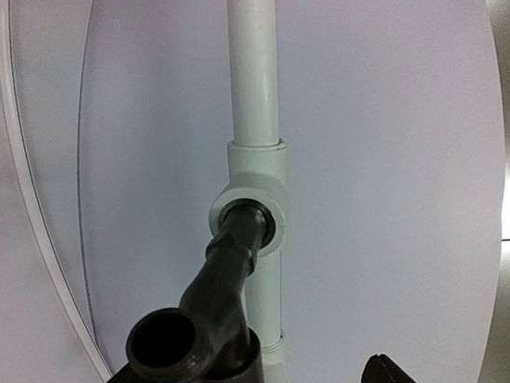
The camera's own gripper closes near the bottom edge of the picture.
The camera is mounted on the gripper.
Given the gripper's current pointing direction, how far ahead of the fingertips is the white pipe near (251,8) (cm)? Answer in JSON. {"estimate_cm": 10.9}
